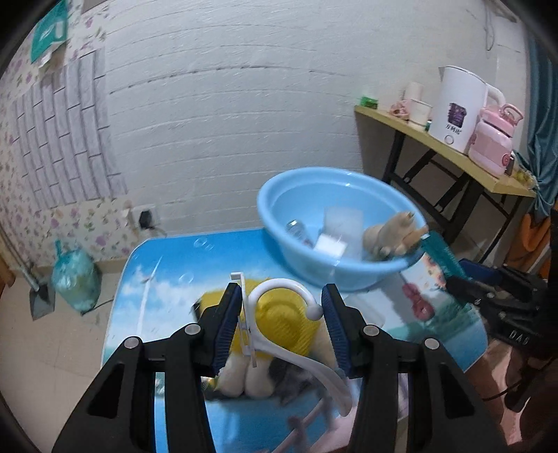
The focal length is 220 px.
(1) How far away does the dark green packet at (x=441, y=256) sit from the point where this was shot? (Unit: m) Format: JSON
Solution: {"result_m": 0.163}
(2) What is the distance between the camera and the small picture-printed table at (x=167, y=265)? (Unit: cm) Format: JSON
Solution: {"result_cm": 31.0}
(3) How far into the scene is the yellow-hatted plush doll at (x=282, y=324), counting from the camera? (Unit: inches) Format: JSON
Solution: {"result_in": 6.8}
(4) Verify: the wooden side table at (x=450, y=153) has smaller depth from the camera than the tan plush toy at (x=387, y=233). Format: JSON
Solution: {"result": false}
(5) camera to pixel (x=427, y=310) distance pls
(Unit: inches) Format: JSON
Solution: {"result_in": 10.3}
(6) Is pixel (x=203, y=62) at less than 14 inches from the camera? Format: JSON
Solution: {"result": false}
